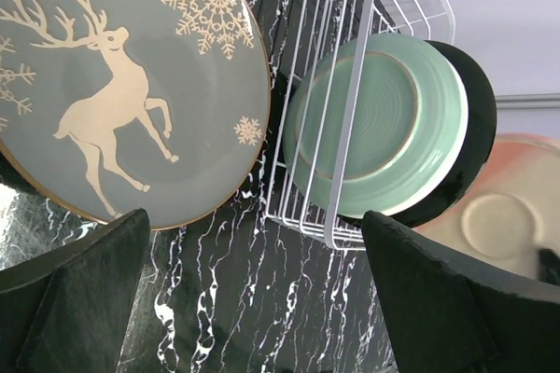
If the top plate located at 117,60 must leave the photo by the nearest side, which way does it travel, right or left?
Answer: left
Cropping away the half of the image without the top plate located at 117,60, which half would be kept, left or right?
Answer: left
